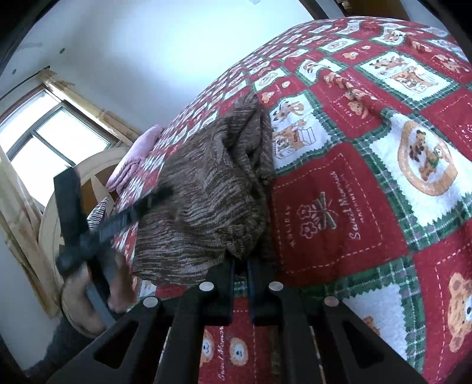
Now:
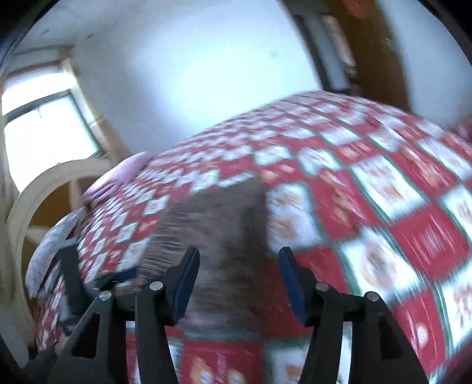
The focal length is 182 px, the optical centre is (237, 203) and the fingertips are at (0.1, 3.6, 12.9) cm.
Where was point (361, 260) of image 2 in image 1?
[397, 155]
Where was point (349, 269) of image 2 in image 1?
[383, 169]
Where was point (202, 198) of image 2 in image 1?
[198, 135]
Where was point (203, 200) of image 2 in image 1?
[199, 136]
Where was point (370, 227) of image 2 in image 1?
[397, 111]
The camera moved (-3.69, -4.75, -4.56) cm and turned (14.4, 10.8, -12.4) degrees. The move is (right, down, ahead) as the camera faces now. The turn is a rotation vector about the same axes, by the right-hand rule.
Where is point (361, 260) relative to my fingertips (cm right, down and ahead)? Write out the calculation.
Match in image 1: (397, 155)
Lens distortion: too large to triangulate
Depth ≈ 15.6 cm
Right of the camera ≈ 13.5 cm
Down from the camera ≈ 6.3 cm
From the fingertips = (right, down, depth) - fingertips = (13.5, 6.3, 15.6) - (0.1, 3.6, 12.9) = (13.4, 2.7, 2.7) cm
Would closing now pinch that exact spot? no
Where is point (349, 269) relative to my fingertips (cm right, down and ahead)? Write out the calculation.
Match in image 1: (383, 169)
Lens distortion: too large to triangulate
Depth ≈ 15.7 cm
Right of the camera ≈ 11.9 cm
Down from the camera ≈ 7.0 cm
From the fingertips = (right, down, depth) - fingertips = (11.9, 7.0, 15.7) - (0.1, 3.6, 12.9) = (11.8, 3.4, 2.8) cm
Would closing now pinch that exact spot? no
